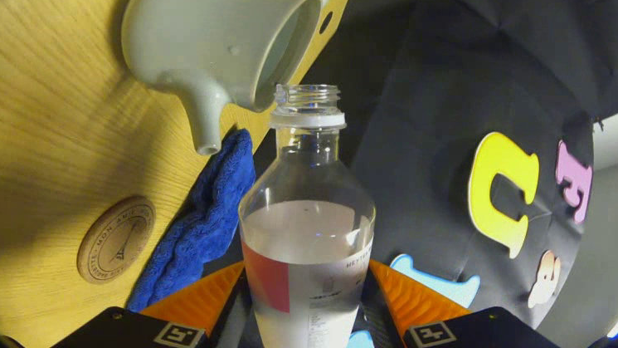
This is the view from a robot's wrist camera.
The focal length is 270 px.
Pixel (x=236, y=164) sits 27.4 cm from the camera.
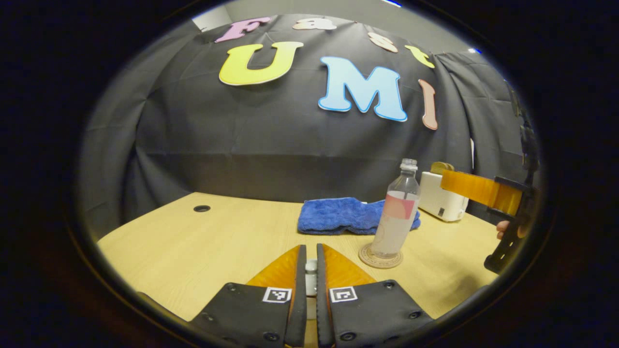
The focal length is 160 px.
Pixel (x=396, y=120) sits 51.7 cm from the camera.
